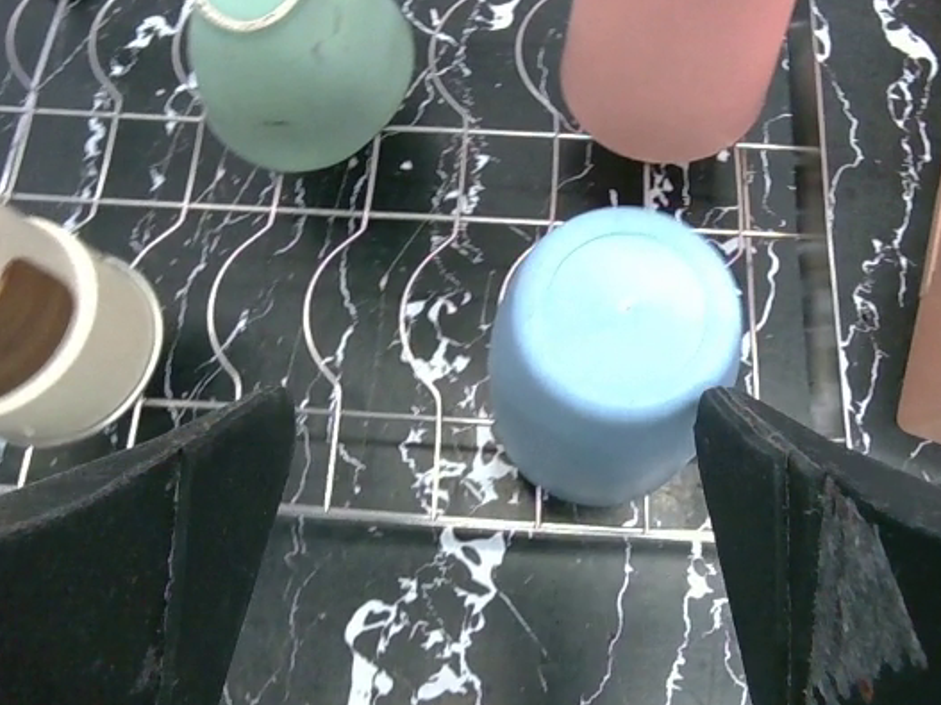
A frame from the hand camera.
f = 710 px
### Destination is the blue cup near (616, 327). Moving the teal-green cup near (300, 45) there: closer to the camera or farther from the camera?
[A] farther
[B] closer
[B]

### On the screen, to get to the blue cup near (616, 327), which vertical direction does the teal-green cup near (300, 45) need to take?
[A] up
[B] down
[B]

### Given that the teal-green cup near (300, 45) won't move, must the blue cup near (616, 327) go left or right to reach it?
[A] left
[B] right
[A]

